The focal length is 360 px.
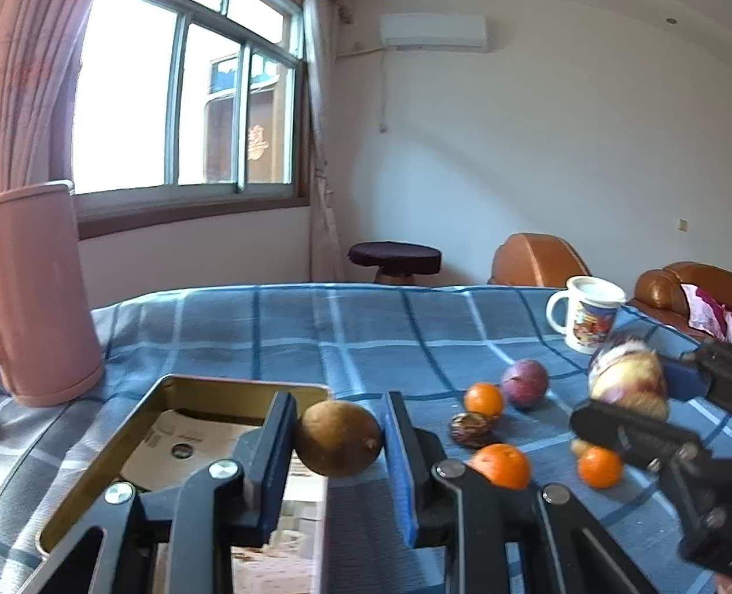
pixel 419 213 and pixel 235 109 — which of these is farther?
pixel 419 213

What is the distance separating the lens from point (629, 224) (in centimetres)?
209.1

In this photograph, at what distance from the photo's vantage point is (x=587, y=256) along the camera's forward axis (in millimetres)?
2269

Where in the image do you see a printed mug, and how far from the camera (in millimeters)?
(588, 313), 441 millimeters

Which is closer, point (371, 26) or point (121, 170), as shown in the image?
point (121, 170)

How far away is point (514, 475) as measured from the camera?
0.20m

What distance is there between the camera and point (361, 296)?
1.601 ft

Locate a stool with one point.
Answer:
(394, 258)

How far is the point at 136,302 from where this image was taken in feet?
1.36

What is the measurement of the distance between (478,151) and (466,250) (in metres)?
0.74

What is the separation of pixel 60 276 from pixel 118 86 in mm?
1194

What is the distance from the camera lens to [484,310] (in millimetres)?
514

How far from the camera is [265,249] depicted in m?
1.99

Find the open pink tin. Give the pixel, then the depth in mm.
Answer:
(128, 432), 198 mm

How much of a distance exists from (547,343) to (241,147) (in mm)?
1768

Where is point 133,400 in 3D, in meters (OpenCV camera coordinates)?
(-0.227, 0.101, 0.282)

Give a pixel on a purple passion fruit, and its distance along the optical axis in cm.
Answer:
[525,383], 31.3 cm

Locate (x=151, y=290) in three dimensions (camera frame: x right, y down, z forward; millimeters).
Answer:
(-829, -35, 1193)

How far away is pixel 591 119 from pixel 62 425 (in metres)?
2.99

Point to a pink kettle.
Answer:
(24, 293)

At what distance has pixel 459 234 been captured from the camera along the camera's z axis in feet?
8.25

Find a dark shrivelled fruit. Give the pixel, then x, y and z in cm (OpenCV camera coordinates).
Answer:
(471, 429), at (8.9, 10.8, 26.9)
